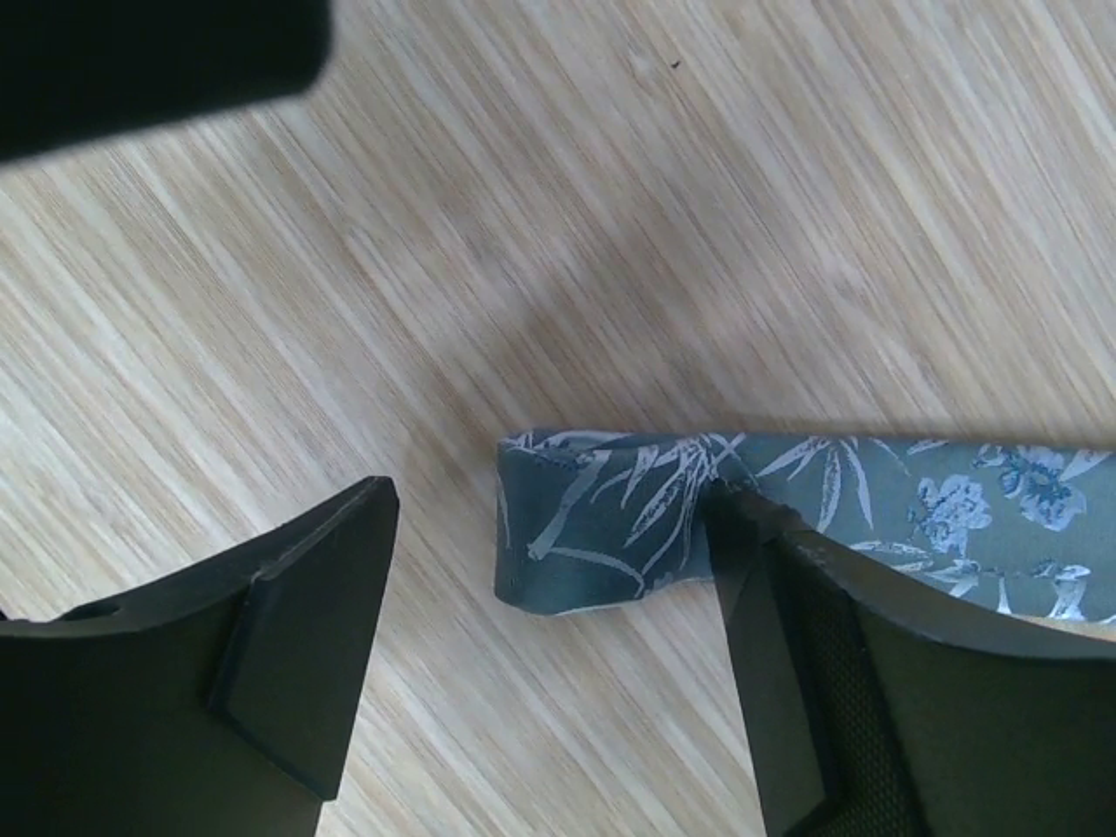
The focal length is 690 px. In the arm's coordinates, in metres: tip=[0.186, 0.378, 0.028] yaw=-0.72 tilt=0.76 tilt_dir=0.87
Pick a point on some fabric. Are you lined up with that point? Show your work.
Fabric: at (1005, 527)
Spot straight below the gripper: (547, 500)
Error right in the image: about 0.104 m
Error up in the image: about -0.007 m
Image right, in the arm's axes = (cos(yaw), sin(yaw)) = (cos(-0.72), sin(-0.72)) = (0.752, -0.659)
Image up, in the arm's axes = (-sin(yaw), cos(yaw)) = (0.659, 0.752)
Move = error right * image right + error up * image up = 0.104 * (0.752, -0.659) + (-0.007) * (0.659, 0.752) = (0.074, -0.074) m
Goal = tip + move = (0.186, 0.378) + (0.074, -0.074) = (0.260, 0.304) m
Length of the move = sqrt(0.074^2 + (-0.074)^2) = 0.105 m
Lined up (within 0.02 m)? 0.105 >= 0.02, so no
